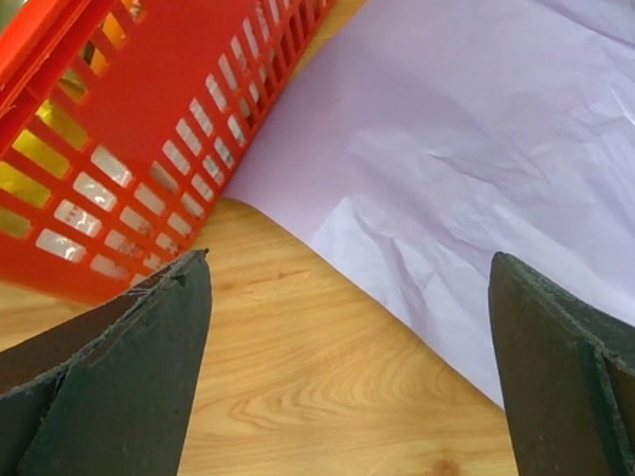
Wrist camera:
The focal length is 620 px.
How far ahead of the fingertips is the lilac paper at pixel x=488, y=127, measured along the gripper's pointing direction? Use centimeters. Approx. 23.2 centimeters
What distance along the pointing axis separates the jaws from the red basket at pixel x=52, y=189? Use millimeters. Approx. 88 millimeters
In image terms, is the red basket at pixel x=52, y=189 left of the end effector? Yes
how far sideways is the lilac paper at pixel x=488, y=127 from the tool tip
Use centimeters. 9.6 centimeters right
